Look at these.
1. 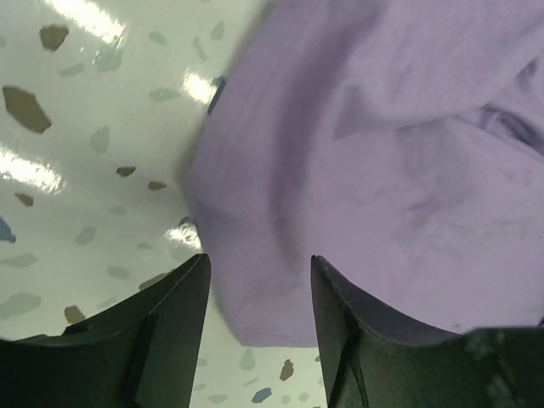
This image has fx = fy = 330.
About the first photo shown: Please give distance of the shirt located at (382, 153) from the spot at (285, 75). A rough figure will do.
87 millimetres
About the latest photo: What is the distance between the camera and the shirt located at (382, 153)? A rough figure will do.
225 millimetres
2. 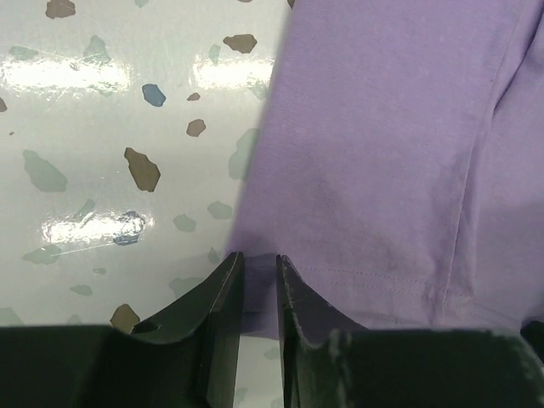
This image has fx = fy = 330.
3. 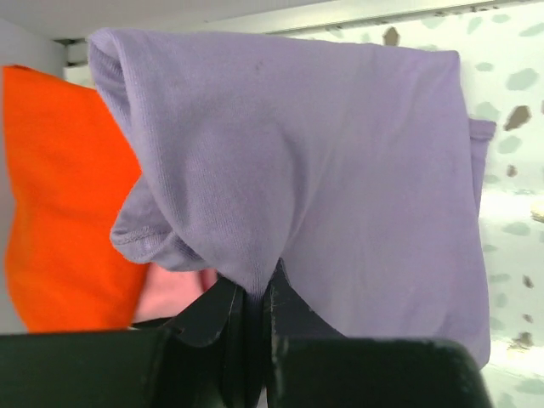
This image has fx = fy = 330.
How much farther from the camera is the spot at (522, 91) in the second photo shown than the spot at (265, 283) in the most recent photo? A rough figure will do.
67 millimetres
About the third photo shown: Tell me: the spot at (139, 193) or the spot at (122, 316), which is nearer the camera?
the spot at (139, 193)
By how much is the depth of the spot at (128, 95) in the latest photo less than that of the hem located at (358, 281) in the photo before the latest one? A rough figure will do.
53 millimetres
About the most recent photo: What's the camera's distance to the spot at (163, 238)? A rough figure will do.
144 millimetres
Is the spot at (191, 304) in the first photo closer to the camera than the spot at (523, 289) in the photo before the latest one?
yes
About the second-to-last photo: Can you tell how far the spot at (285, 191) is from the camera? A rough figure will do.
153 millimetres
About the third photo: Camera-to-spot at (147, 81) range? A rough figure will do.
119 millimetres
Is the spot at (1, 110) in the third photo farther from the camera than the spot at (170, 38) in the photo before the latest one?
yes
